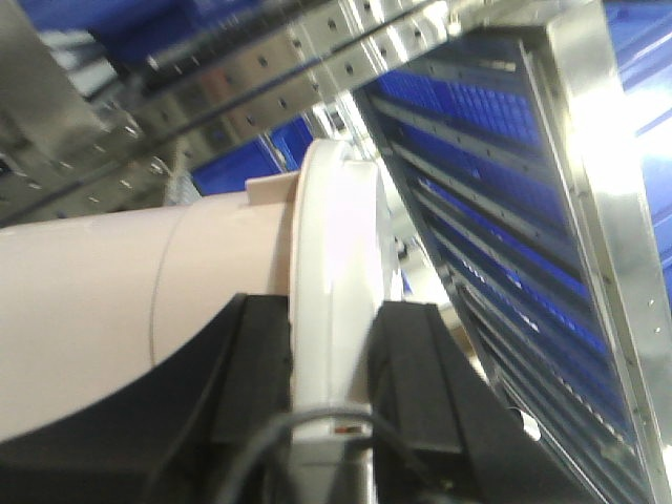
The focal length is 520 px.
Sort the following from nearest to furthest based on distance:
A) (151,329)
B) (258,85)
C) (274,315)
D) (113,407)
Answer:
(113,407) → (274,315) → (151,329) → (258,85)

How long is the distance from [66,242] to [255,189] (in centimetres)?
6.0

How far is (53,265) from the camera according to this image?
152 millimetres

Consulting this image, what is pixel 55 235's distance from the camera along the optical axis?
0.170m

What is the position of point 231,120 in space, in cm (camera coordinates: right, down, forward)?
(-11.4, -13.4, 64.0)

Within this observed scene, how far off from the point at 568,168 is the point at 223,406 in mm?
647

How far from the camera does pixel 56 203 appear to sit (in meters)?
0.640

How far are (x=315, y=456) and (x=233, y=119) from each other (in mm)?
577

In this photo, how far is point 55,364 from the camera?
0.476ft

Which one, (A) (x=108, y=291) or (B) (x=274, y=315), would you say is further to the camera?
(A) (x=108, y=291)

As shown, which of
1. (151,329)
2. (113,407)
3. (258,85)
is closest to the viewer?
(113,407)

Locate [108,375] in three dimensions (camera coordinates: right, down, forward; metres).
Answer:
(-0.061, 0.042, 0.148)

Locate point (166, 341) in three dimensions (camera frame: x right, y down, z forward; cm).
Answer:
(-4.5, 3.2, 14.7)

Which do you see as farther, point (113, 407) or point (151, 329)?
point (151, 329)

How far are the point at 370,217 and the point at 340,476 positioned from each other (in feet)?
0.191

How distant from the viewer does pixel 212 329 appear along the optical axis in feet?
0.327

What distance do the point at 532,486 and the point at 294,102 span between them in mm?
613

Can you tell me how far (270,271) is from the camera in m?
0.148

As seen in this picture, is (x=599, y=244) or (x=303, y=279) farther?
(x=599, y=244)

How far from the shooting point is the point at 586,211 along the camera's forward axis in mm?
670

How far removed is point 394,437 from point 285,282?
0.074m

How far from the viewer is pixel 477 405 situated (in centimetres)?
8.2

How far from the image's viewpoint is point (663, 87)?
613 millimetres
